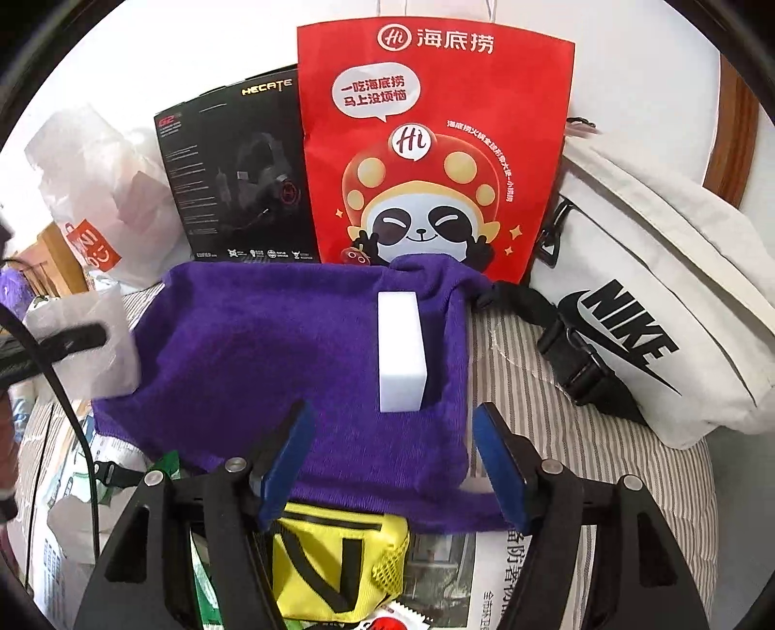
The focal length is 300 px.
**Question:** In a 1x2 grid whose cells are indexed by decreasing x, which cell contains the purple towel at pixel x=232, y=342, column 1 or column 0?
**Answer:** column 1

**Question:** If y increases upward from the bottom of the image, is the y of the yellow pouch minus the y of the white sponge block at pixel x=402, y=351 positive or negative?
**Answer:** negative

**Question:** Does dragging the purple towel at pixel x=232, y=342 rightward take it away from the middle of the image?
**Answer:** no

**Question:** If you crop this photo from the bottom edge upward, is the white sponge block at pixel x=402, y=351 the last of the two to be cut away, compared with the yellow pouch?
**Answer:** yes

